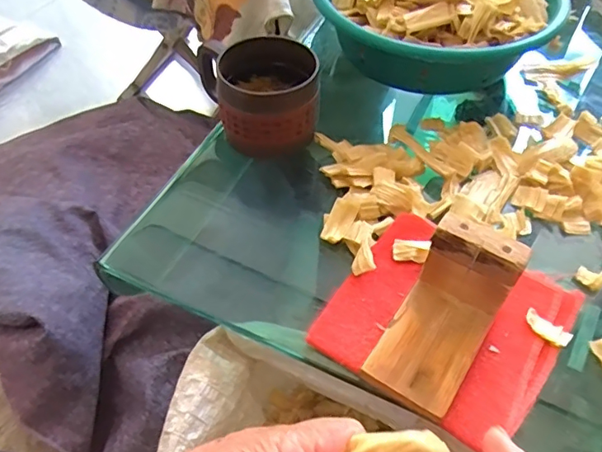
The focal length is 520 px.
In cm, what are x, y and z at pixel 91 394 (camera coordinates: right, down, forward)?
(-25.0, 20.1, 61.6)

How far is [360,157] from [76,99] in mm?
1095

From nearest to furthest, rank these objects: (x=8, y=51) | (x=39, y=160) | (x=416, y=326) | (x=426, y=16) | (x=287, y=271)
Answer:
(x=416, y=326) → (x=426, y=16) → (x=39, y=160) → (x=287, y=271) → (x=8, y=51)

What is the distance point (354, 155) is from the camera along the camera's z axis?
0.492 metres

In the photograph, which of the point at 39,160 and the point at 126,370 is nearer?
the point at 126,370

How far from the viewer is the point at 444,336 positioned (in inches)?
14.37

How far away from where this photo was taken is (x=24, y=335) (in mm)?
560

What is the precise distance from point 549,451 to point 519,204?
1.081ft

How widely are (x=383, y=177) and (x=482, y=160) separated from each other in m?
0.099

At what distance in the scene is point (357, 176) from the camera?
1.553ft

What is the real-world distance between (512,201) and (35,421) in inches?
21.59

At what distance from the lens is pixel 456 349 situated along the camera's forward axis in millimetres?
355

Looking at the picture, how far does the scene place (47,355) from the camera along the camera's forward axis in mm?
561

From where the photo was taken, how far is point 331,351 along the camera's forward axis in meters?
0.373

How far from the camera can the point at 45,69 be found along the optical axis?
134.2 cm

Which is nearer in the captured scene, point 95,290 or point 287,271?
point 95,290

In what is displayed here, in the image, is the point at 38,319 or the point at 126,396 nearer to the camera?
the point at 38,319

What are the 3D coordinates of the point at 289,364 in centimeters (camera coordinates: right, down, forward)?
(-0.9, 11.0, 41.0)

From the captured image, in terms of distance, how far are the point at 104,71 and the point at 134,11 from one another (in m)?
0.351

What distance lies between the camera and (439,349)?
35.7 cm

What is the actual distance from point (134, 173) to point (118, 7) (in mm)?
517

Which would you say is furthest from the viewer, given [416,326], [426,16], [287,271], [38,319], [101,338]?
[287,271]

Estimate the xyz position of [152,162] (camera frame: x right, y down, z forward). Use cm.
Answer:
(-21.7, -9.2, 75.6)
